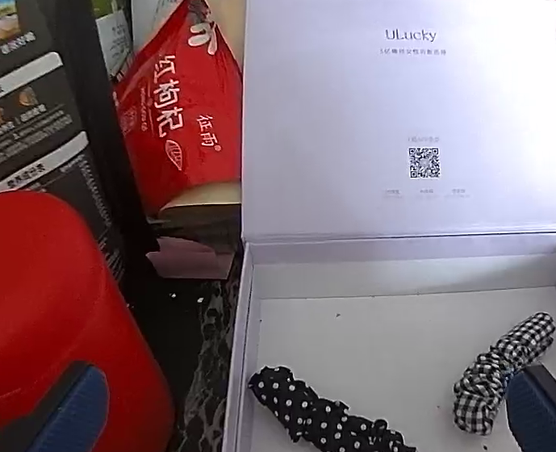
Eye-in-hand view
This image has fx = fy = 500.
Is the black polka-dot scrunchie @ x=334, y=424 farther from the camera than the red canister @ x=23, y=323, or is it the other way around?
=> The black polka-dot scrunchie.
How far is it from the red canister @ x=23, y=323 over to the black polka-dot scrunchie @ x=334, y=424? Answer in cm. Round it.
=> 16 cm.
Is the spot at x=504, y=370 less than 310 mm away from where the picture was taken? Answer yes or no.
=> Yes.
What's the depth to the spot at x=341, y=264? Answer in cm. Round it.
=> 30 cm.
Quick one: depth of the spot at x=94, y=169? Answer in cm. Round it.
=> 27 cm.
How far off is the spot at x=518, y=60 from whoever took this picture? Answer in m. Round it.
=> 0.30 m.
